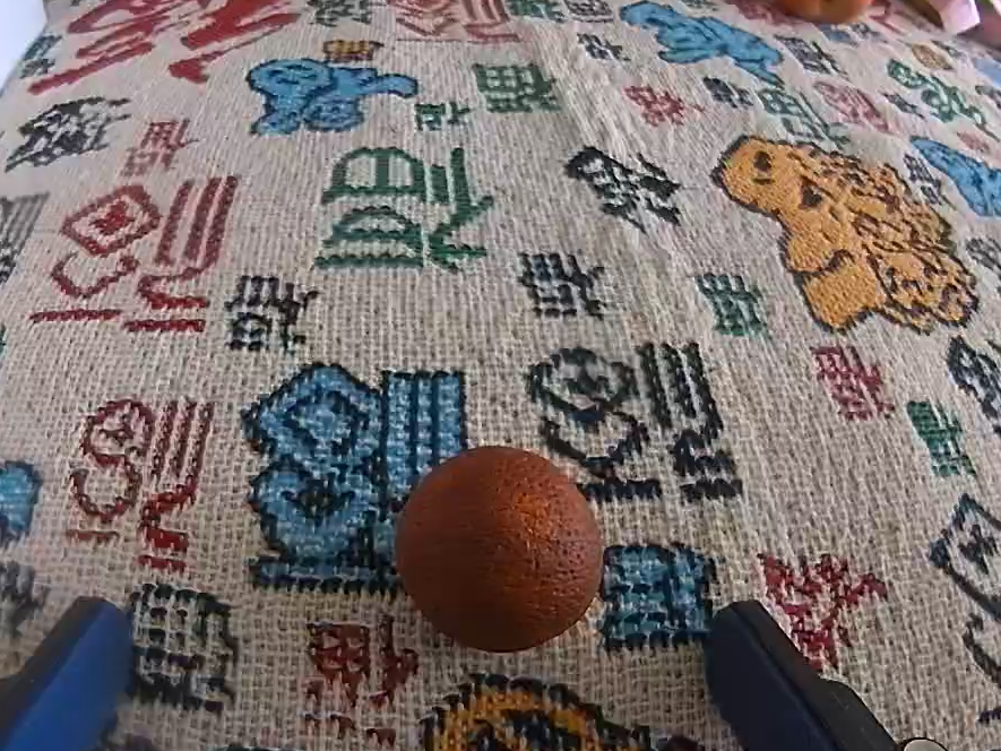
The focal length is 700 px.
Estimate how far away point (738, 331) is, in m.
0.15
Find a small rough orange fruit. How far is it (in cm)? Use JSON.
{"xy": [494, 551], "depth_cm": 9.3}
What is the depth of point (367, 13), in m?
0.27
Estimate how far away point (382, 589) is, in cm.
11.9
